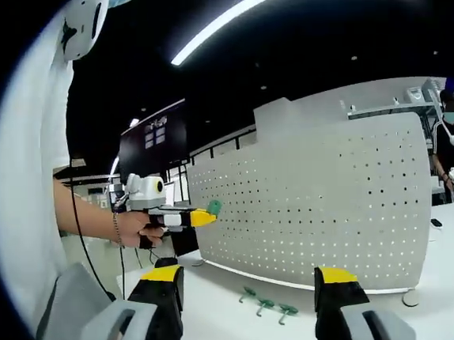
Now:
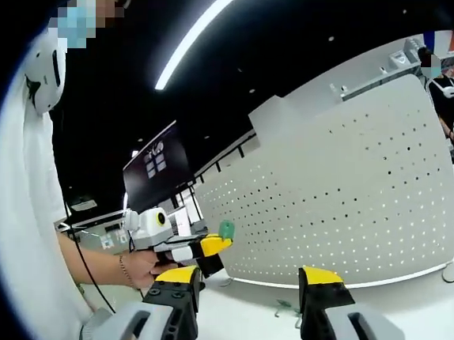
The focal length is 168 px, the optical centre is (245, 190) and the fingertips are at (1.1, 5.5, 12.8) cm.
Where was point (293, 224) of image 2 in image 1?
[272, 219]
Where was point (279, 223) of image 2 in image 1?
[260, 215]
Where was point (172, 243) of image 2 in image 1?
[164, 209]
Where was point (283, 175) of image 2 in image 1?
[273, 172]
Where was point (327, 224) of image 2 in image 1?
[303, 226]
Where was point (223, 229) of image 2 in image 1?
[211, 206]
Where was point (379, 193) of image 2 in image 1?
[356, 208]
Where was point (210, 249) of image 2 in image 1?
[197, 221]
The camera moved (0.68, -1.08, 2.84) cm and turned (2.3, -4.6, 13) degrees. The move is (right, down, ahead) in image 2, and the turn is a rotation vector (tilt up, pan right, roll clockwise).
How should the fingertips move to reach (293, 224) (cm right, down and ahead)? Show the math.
Same point in image 1: (272, 219)
Lens distortion: small
Corrected for the turn = (272, 219) rotated by (-2.3, 4.6, -13) degrees = (293, 218)
Disparity in y = 218 − 224 = -6 px, too small to triangulate
Estimated depth ≈ 35.7 cm
Right of the camera ≈ 10.4 cm
Down from the camera ≈ 7.7 cm
Offset = (right, down, depth) − fingertips = (10.4, 7.7, 35.7) − (1.1, 5.5, 12.8) = (9.3, 2.2, 22.9) cm
Between the fingers? no
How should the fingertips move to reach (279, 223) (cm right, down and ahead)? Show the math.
Same point in image 1: (260, 215)
Lens distortion: small
Corrected for the turn = (260, 215) rotated by (-2.3, 4.6, -13) degrees = (280, 217)
Disparity in y = 217 − 223 = -6 px, too small to triangulate
Estimated depth ≈ 38.0 cm
Right of the camera ≈ 7.8 cm
Down from the camera ≈ 7.7 cm
Offset = (right, down, depth) − fingertips = (7.8, 7.7, 38.0) − (1.1, 5.5, 12.8) = (6.7, 2.2, 25.2) cm
Between the fingers? no
